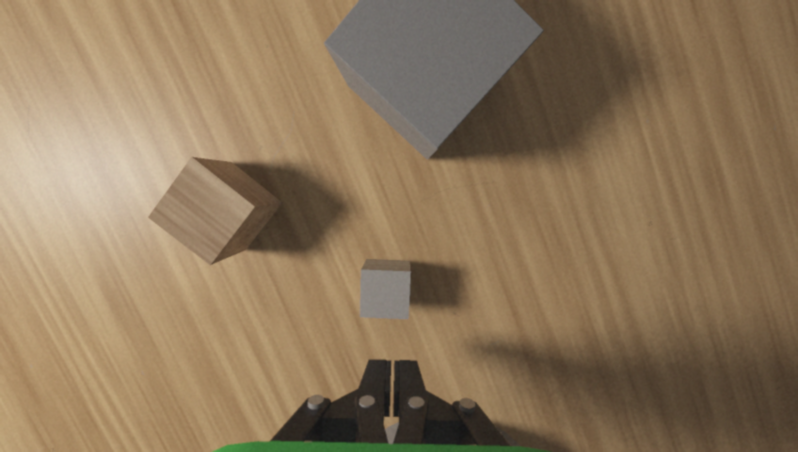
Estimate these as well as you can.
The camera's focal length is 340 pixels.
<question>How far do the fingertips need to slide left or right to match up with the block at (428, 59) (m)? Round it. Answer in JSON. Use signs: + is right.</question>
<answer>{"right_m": 0.01}</answer>
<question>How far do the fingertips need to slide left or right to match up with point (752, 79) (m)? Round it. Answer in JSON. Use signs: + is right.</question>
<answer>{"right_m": 0.15}</answer>
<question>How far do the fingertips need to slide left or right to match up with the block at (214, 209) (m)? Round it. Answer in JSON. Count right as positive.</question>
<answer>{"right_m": -0.07}</answer>
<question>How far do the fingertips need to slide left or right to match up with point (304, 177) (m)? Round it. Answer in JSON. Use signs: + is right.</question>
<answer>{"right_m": -0.04}</answer>
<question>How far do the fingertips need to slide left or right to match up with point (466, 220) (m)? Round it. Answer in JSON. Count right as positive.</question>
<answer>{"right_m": 0.03}</answer>
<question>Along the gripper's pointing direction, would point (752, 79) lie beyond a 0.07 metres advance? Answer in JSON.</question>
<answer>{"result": false}</answer>
